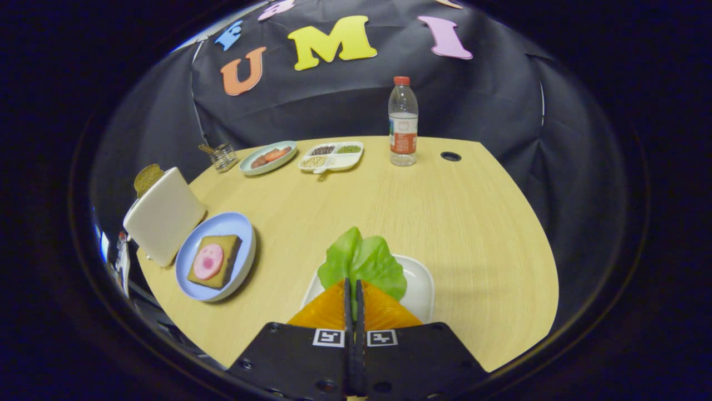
Not the pixel distance, the real one: how far is the point at column 266, row 303 from the point at column 406, row 167?
Answer: about 39.2 cm
Not the pixel distance, the real one: how far is the point at column 435, row 158 from the point at column 295, row 238?
Answer: about 37.3 cm
Not the pixel distance, the real one: how far is the point at column 500, row 277 from the point at column 359, row 270?
Answer: about 19.1 cm
distance camera the point at column 490, row 224
Answer: about 23.4 cm
8 cm: is the point at column 500, row 277 farther than that from the camera? Return a boolean.
Answer: true
depth of the point at column 266, row 303
Answer: about 16.9 cm
Depth to the point at column 359, row 270, please.
Answer: about 14.9 cm
